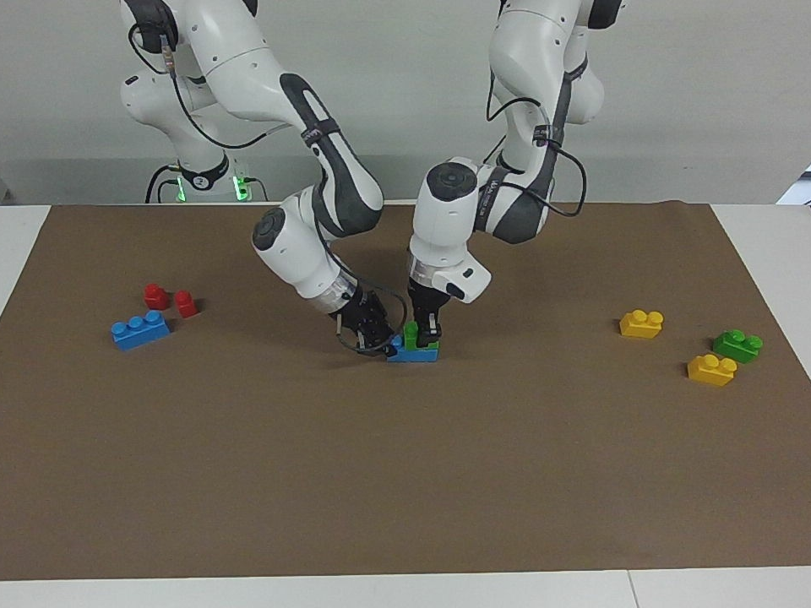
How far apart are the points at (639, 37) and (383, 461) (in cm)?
153.4
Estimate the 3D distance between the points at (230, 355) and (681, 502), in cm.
82.6
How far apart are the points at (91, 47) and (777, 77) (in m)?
2.194
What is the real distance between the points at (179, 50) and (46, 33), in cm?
102.6
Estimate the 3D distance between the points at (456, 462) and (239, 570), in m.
0.384
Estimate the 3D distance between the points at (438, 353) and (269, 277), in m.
0.396
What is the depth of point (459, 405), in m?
0.946
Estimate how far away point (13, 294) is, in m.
1.068
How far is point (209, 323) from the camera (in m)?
1.042
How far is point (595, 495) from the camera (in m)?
0.856
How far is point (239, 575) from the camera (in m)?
0.777
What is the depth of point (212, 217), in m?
1.212
